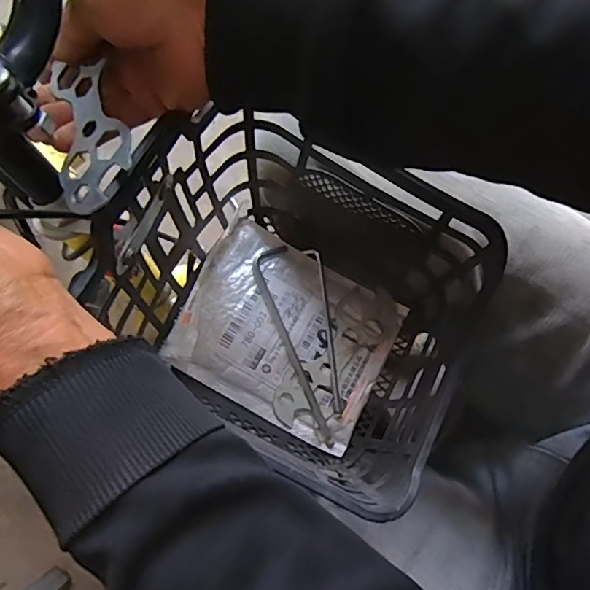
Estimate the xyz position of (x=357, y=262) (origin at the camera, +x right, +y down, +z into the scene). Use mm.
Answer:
(49, -25, 397)

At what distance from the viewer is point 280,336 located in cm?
37.9

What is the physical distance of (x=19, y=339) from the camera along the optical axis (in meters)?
0.19

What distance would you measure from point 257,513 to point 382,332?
222 millimetres

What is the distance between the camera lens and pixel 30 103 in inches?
8.98

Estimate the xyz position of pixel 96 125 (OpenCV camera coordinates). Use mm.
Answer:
(-100, -86, 258)

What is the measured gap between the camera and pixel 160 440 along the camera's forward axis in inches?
7.67

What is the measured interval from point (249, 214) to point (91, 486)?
0.851 ft

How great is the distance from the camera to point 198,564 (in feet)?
0.58

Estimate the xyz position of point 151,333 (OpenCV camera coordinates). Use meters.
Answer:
(-0.099, 0.027, 0.350)

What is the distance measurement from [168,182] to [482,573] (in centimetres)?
30.9

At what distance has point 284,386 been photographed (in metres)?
0.37

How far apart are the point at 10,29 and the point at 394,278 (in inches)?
11.05

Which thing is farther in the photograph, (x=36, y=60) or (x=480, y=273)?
(x=480, y=273)

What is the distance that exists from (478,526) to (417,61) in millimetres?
299

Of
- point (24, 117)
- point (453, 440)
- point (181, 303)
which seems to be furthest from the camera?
point (453, 440)

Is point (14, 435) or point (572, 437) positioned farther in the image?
point (572, 437)

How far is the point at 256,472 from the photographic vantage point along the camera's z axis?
0.21 m

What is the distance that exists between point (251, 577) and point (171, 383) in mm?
84

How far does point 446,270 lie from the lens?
1.147 feet

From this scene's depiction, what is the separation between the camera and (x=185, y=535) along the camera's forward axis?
182 mm

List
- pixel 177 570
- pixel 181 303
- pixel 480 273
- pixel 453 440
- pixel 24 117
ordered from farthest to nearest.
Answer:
pixel 453 440 > pixel 181 303 > pixel 480 273 > pixel 24 117 > pixel 177 570

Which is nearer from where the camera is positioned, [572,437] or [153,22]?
[153,22]
